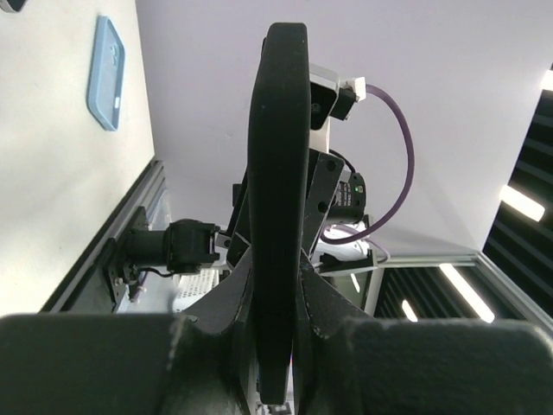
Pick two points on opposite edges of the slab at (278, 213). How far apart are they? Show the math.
Physical size ≈ 1.2 cm
Edges: (249, 212), (303, 214)
Size in the image = √((303 - 249)² + (214 - 212)²) = 54 px
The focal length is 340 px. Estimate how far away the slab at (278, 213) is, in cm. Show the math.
Depth = focal length · physical size / size in the image = 340 · 1.2 / 54 = 7.6 cm
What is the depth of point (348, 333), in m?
0.038
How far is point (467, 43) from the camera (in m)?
0.727
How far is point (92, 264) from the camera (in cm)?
45.7
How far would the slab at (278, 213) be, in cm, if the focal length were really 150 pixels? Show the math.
Depth = focal length · physical size / size in the image = 150 · 1.2 / 54 = 3.3 cm
